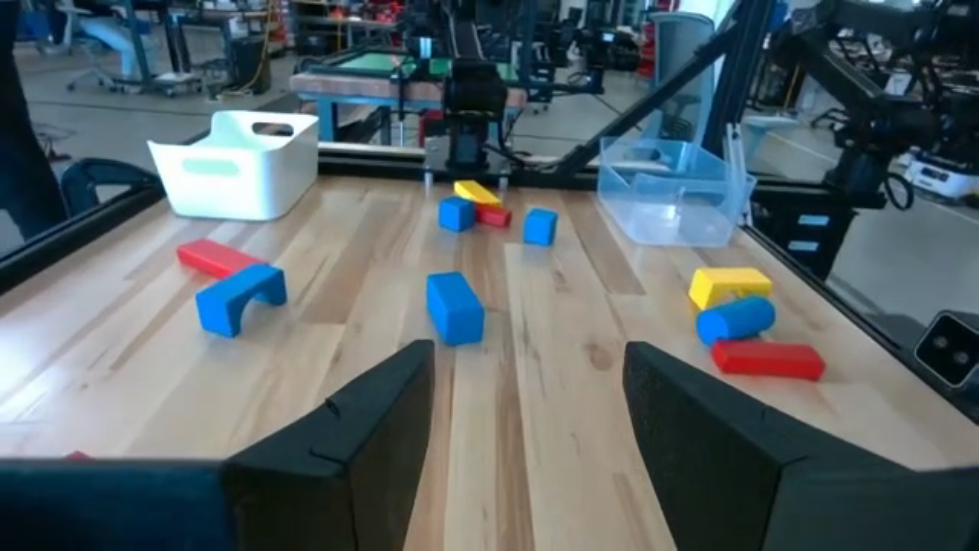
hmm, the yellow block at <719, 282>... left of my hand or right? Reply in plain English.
With the gripper as reference, the yellow block at <719, 282> sits to the right.
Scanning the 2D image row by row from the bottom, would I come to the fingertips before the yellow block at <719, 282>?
Yes.
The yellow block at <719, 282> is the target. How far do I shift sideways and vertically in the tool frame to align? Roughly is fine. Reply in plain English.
The in-plane displacement from the gripper axis to the yellow block at <719, 282> amounts to 19 centimeters to the right and 10 centimeters down.
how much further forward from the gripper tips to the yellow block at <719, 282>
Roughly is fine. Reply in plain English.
Counting only the direction the gripper points, the yellow block at <719, 282> is ahead of the jaw tips by 32 centimeters.
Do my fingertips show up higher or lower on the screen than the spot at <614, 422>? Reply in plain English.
The fingertips are higher in the image.
